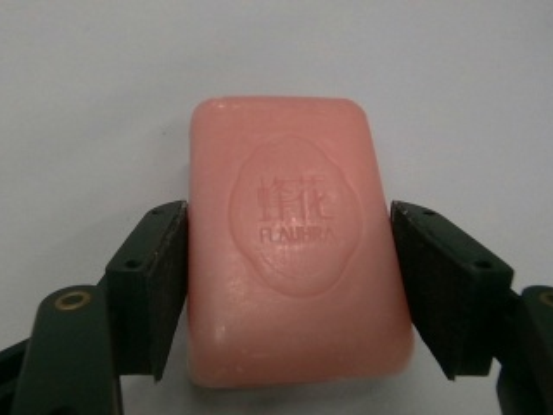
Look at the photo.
- What length does the pink soap bar have? Tell me briefly.
- End to end, the pink soap bar spans about 64 millimetres.
- Would the pink soap bar make it through a 20 millimetres-wide passage? True or false?
- false
- What depth would a depth sensor at the camera report for the pink soap bar? Tell me briefly.
- The pink soap bar sits 75 millimetres from the camera.
